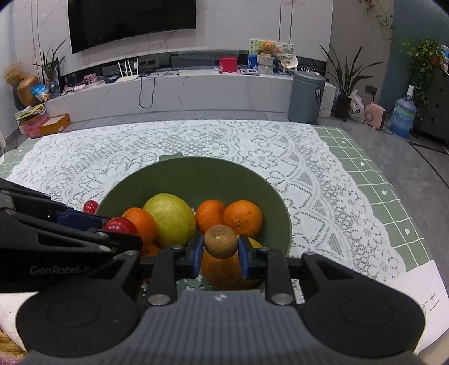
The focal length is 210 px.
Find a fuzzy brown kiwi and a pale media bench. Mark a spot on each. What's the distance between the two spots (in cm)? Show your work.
Fuzzy brown kiwi: pixel (220, 240), depth ≈ 13.7 cm
Pale media bench: pixel (196, 87), depth ≈ 152.5 cm
Difference in the image plane ≈ 86.5 cm
Depth difference = 152.5 − 13.7 = 138.8 cm
Distance = √(difference in the image plane² + depth difference²) = √(86.5² + 138.8²) = 163.5 cm
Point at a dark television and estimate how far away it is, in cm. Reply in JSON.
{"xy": [131, 22], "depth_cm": 121.8}
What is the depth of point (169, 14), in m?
1.214
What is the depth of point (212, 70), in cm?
157.6
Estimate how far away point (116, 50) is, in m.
1.443
